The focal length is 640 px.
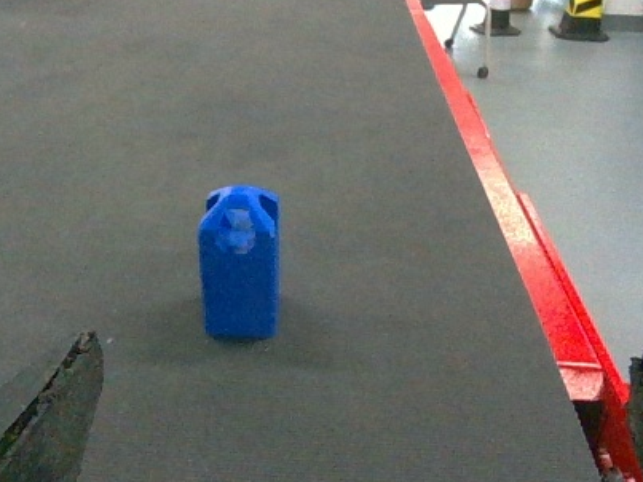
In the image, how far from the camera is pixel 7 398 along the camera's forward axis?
78 mm

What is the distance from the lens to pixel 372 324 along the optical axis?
0.43 m

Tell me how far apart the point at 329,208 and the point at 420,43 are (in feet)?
1.76

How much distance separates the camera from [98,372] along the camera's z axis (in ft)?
0.32

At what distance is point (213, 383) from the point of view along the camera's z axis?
0.38 meters

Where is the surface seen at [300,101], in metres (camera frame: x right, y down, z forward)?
(-0.026, -0.173, 0.779)

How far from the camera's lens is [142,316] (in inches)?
16.83

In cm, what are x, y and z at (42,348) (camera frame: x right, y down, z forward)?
(-17.6, 6.8, 39.9)

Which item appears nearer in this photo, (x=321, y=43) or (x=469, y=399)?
(x=469, y=399)

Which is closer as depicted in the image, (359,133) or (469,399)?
(469,399)

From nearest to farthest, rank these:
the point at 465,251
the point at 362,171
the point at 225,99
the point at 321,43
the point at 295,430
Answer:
the point at 295,430 < the point at 465,251 < the point at 362,171 < the point at 225,99 < the point at 321,43

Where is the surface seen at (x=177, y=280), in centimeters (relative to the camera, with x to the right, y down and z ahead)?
(-10.5, 2.8, 46.3)

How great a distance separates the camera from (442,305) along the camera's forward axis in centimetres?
45.1

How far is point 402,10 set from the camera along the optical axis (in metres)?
1.16

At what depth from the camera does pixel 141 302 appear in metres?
0.44

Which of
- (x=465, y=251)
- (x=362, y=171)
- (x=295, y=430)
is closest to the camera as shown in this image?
(x=295, y=430)

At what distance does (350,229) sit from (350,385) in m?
0.17

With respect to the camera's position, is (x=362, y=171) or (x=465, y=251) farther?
(x=362, y=171)

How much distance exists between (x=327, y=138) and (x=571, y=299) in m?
0.32

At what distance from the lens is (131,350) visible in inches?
15.80

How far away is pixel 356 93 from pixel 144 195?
350 millimetres

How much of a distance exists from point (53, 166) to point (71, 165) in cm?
1.6

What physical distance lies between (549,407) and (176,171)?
0.39m
